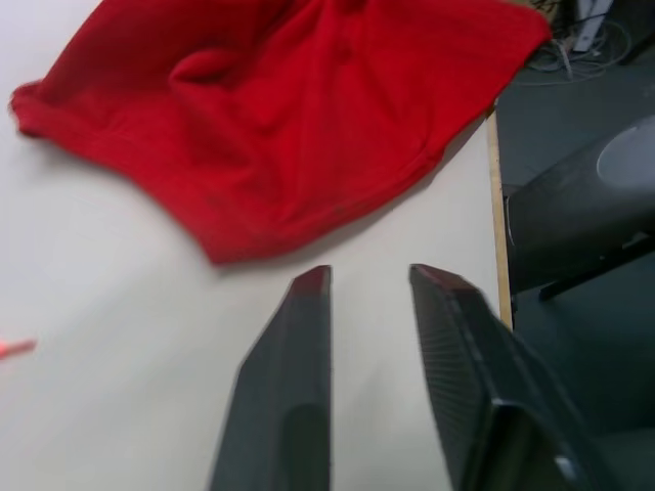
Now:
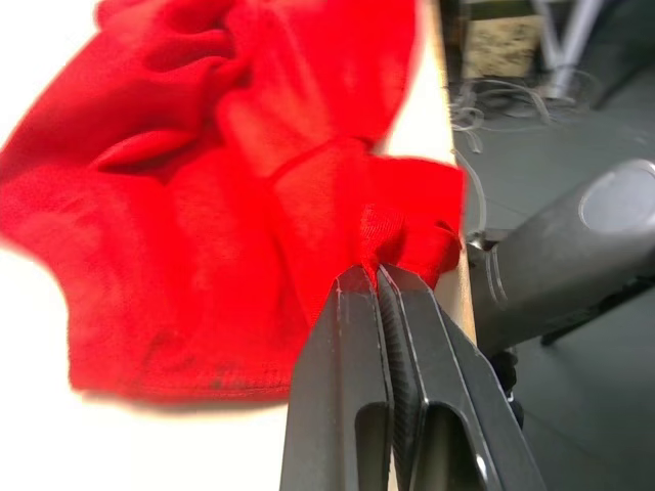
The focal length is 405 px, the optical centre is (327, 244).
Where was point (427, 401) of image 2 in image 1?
on the gripper
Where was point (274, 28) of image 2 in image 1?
out of view
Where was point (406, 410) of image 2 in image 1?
on the gripper
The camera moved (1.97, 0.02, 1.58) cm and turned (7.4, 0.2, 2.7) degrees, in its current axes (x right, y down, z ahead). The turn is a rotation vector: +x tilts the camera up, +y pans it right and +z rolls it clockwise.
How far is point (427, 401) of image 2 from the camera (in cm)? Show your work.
Match in image 1: it moves with the camera, so can't triangulate
Depth ≈ 5.8 cm
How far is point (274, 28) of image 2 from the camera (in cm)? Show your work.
Match in image 1: out of view, so can't triangulate
Depth ≈ 19.1 cm
